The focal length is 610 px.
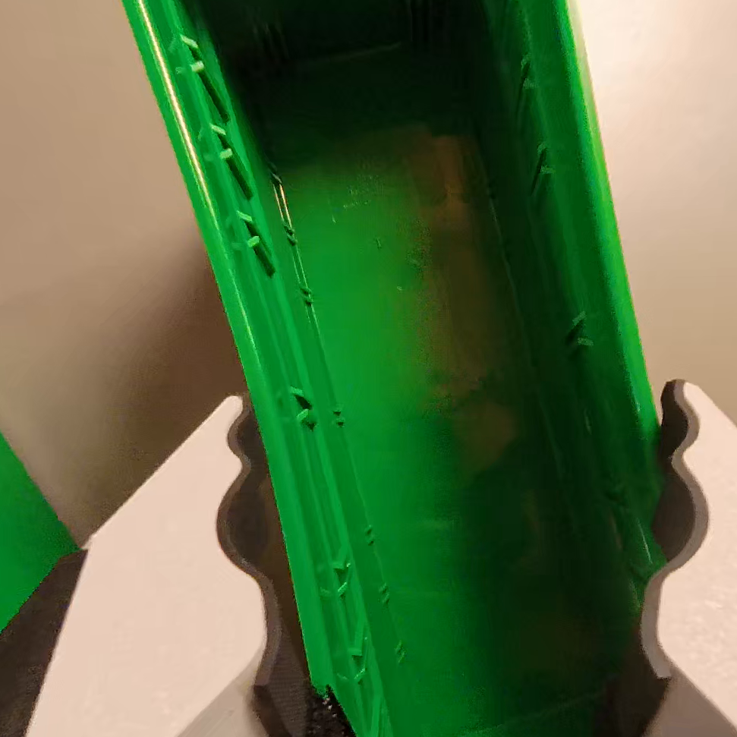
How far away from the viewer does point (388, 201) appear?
232 mm

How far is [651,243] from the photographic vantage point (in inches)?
11.34

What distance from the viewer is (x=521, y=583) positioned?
210 mm

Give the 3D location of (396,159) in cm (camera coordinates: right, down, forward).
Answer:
(1.3, -7.4, 23.4)

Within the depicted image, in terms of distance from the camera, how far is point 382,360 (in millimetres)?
225

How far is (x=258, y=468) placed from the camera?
126 millimetres

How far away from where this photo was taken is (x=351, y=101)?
239mm

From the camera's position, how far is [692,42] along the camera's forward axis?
0.966 feet

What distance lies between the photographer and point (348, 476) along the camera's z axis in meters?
0.209

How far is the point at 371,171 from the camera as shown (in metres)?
0.234

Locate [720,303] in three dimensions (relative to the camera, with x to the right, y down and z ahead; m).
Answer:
(0.174, -0.032, 0.282)

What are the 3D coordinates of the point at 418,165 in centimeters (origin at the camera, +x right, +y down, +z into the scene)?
(2.1, -7.2, 23.3)
